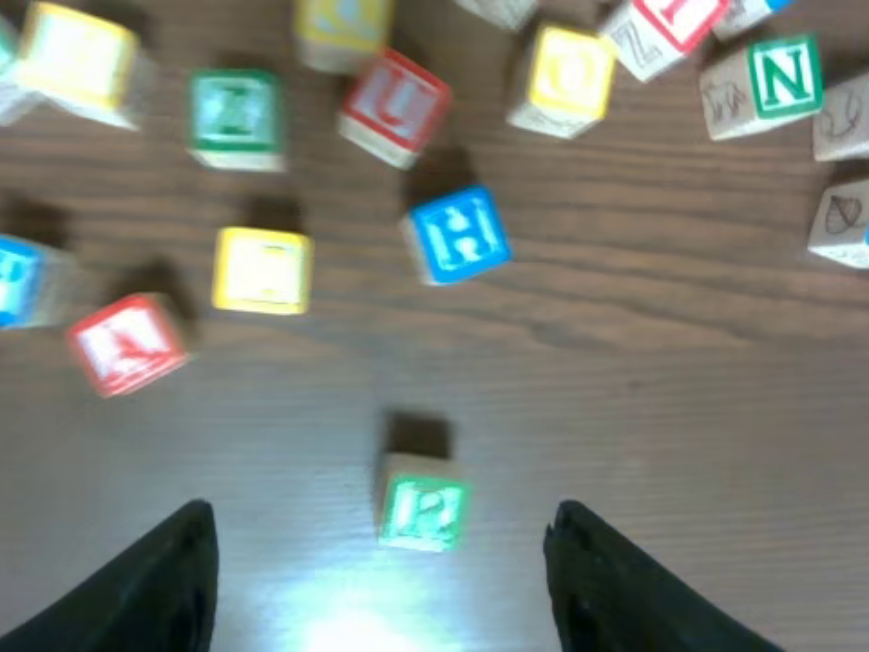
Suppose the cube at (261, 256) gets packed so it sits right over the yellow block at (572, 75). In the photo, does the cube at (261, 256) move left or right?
right

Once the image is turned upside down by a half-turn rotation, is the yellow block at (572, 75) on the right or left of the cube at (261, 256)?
left

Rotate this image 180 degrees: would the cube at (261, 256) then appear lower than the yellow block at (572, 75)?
no

